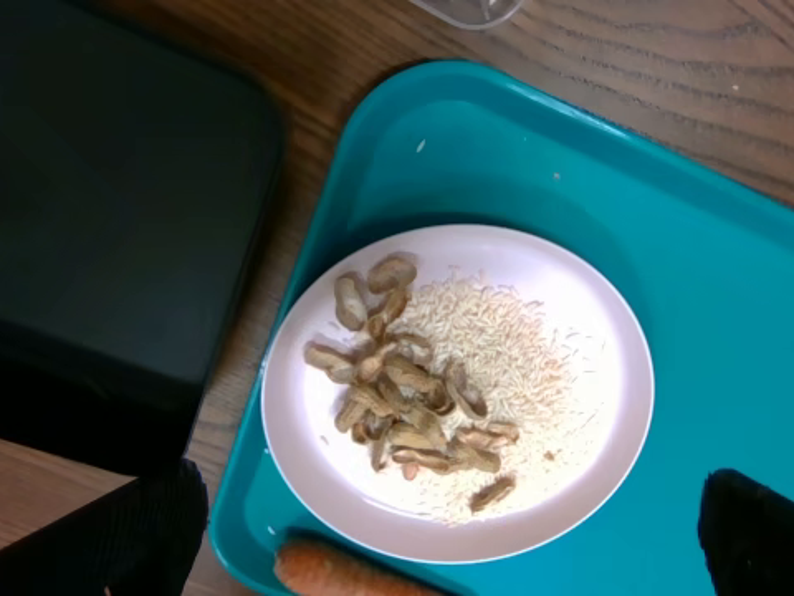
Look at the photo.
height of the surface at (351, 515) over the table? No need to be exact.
18 mm
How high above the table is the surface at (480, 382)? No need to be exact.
19 mm
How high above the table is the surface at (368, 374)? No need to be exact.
19 mm
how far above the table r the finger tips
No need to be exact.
165 mm
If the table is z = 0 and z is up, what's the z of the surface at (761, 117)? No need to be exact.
0 mm
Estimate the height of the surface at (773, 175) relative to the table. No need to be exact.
0 mm
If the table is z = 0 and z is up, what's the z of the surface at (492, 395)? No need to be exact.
19 mm
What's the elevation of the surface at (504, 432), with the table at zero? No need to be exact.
22 mm
